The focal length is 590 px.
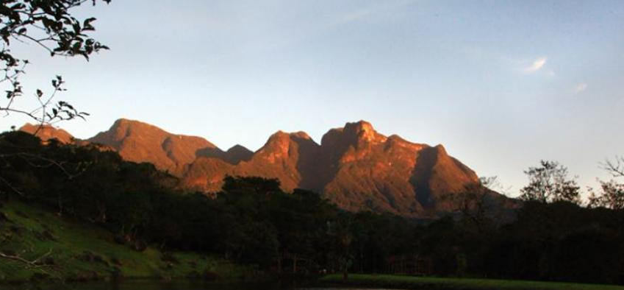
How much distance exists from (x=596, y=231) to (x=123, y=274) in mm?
47238

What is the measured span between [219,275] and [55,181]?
2488 cm

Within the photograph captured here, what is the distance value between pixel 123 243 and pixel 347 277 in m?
28.8

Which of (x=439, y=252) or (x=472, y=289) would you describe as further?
(x=439, y=252)

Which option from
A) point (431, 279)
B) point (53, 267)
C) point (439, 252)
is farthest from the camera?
point (439, 252)

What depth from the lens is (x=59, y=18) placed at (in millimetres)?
6230

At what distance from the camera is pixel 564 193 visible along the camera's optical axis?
232ft

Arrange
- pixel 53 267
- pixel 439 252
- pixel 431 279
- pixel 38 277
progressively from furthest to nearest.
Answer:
pixel 439 252 > pixel 431 279 > pixel 38 277 > pixel 53 267

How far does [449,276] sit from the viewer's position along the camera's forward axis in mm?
67422

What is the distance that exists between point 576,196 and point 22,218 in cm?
6365

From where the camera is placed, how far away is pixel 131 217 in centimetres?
7623

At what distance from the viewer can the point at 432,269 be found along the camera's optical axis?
75.3 m

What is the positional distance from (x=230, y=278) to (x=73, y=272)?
28.6m

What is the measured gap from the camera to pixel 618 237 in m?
47.5

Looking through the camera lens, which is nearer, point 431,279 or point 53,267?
point 53,267

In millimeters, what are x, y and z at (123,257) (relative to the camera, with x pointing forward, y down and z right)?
(70277, 13385, -22583)

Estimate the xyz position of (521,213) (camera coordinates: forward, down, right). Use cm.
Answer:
(6562, 738, 2275)

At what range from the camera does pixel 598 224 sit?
52.8 meters

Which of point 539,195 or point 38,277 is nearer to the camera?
point 38,277

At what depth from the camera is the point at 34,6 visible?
607cm

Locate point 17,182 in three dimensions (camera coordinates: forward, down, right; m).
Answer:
(63.26, 4.11, -32.01)

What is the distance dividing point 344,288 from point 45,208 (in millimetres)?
41709

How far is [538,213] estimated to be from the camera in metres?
64.3
